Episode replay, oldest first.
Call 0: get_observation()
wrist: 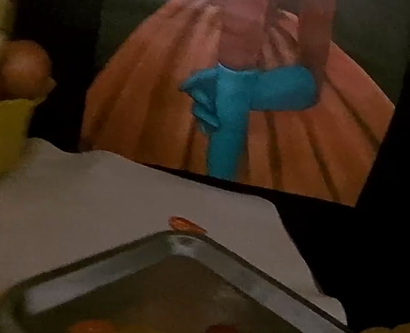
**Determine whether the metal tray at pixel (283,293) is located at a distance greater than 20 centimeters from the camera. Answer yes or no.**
yes

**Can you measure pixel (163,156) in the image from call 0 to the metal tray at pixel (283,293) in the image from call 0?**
52.2 centimeters

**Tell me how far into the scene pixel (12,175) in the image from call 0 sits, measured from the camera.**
44.5 centimeters

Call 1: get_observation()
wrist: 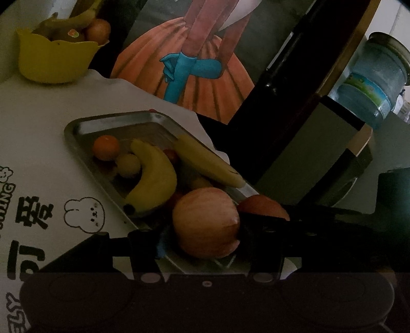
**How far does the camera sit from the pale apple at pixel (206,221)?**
12.4 centimeters

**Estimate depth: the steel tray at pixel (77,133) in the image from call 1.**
20.3 centimeters

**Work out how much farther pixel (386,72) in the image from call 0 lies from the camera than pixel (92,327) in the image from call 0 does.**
59.7 centimeters

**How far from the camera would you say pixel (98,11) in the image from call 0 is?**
70.2 centimeters

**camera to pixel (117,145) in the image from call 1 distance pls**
19.7 centimeters

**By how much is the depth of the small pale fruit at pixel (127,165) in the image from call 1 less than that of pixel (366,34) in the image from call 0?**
60.0 centimeters

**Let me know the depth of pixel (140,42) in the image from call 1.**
54.5 centimeters

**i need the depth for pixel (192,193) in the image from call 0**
53.5 centimeters

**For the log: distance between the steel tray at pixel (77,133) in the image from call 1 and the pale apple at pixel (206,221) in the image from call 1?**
20.4 centimeters

